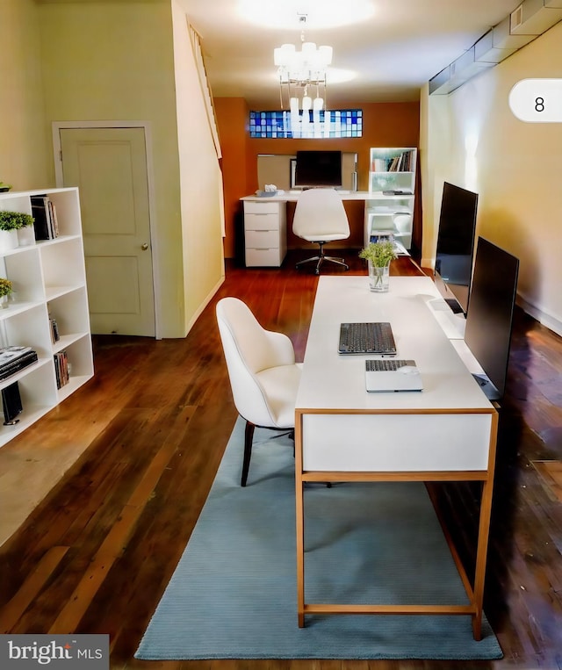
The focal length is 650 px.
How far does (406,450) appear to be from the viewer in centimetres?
193

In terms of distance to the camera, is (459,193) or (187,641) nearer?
(187,641)

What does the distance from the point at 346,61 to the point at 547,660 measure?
6311mm

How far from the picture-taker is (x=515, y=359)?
475 cm

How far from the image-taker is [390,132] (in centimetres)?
1027

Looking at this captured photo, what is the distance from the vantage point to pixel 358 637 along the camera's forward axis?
200 centimetres

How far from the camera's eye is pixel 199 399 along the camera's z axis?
407cm

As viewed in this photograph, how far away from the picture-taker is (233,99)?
936 centimetres

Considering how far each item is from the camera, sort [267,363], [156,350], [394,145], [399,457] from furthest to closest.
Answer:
1. [394,145]
2. [156,350]
3. [267,363]
4. [399,457]

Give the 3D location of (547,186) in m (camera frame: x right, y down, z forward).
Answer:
(2.27, -1.26, 5.54)

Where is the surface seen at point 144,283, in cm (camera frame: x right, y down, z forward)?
(-113, -43, 539)

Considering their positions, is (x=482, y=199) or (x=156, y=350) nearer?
(x=156, y=350)

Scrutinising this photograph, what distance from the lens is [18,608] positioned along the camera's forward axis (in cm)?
214

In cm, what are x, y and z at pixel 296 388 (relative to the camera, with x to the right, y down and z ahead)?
(7, 24, 291)

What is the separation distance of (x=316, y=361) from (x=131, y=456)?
135cm

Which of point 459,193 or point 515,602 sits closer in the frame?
point 515,602

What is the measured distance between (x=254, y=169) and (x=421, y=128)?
110 inches

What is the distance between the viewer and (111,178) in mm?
5211

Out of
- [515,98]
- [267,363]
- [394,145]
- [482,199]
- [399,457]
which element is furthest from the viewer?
[394,145]

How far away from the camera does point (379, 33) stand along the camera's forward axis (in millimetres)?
5688

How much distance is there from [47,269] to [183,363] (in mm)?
1163

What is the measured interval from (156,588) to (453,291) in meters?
2.15

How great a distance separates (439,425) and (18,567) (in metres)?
1.60
